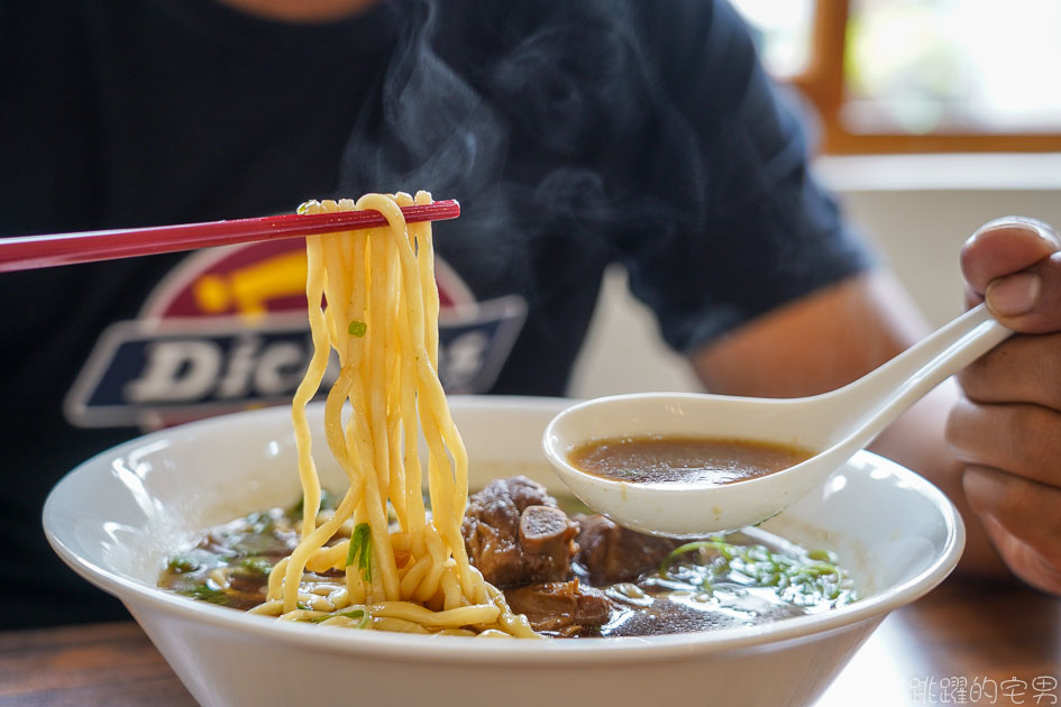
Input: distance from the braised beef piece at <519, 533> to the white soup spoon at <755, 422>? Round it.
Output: about 8 cm
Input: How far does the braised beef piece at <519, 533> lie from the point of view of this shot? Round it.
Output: about 39 cm
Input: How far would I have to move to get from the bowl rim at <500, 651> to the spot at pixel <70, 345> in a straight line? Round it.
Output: about 26 cm
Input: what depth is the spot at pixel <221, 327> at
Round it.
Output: about 51 cm
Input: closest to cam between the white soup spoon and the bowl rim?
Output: the bowl rim
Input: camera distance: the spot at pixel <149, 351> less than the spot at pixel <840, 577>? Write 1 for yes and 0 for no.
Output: 0
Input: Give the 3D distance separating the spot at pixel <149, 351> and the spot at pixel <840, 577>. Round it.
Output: about 25 cm
